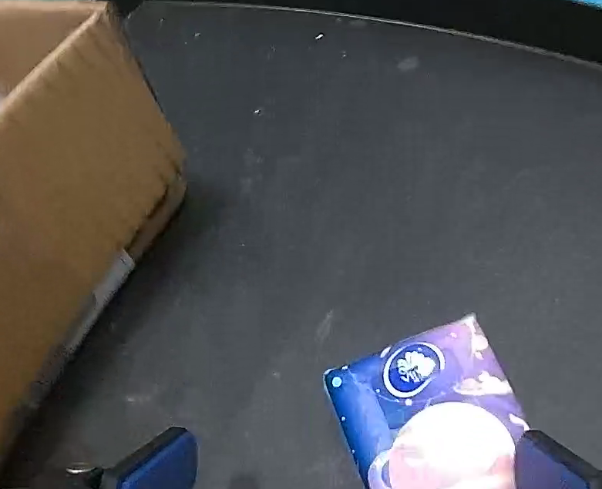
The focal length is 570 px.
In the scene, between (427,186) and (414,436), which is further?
(427,186)

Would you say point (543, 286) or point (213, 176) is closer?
point (543, 286)

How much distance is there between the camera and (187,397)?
196mm

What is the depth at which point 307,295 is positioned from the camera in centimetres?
20.9

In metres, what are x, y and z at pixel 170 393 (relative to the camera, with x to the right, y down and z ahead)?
(-0.048, 0.053, 0.199)

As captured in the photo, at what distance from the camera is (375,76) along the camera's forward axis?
26.8 cm

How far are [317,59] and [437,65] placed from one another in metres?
0.061

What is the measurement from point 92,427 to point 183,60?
0.688 feet

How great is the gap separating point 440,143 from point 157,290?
0.131 m

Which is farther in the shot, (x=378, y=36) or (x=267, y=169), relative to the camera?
(x=378, y=36)

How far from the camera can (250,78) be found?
29.0 cm

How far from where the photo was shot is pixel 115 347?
0.215 metres

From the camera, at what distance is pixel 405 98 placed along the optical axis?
25.5 centimetres

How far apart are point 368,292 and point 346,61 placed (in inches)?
5.21

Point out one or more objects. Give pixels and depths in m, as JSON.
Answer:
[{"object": "tray", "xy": [492, 137], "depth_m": 0.231}, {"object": "tissue pack", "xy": [435, 453], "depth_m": 0.147}]

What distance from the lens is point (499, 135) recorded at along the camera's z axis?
0.230m

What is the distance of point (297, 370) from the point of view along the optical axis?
19.3cm

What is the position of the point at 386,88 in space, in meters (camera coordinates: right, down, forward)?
(0.039, -0.074, 0.262)
